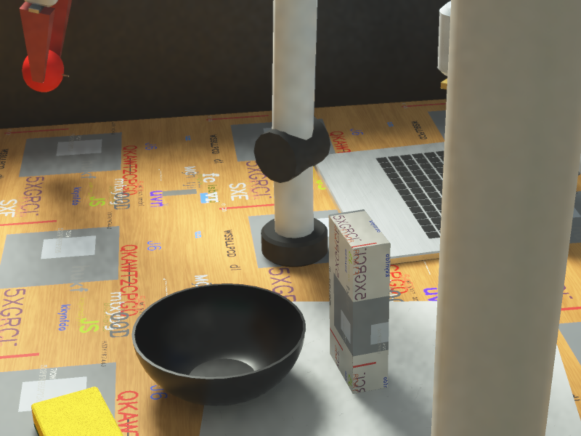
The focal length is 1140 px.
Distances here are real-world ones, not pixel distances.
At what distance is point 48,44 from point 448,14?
0.789m

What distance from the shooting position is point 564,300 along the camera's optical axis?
1.390 metres

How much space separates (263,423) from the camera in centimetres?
118.9

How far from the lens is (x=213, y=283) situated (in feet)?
4.743

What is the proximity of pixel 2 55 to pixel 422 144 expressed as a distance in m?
0.691

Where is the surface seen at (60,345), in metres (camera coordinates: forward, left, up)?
(1.327, 0.267, -0.148)

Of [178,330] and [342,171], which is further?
[342,171]

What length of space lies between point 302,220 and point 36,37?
0.467m

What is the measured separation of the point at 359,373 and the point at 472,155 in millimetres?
599

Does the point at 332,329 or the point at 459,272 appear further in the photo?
the point at 332,329

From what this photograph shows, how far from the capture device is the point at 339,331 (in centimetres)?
124.3

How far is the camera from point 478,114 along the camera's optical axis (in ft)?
2.095

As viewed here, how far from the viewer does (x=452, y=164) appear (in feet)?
2.215

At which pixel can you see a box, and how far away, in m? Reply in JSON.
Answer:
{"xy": [359, 300], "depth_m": 1.177}

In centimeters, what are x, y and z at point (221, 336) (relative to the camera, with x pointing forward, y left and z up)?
(130.6, 7.8, -13.5)

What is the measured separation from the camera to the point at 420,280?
1439 millimetres

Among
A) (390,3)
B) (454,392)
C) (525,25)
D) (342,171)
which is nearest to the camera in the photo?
(525,25)

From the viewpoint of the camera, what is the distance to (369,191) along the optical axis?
1.640m
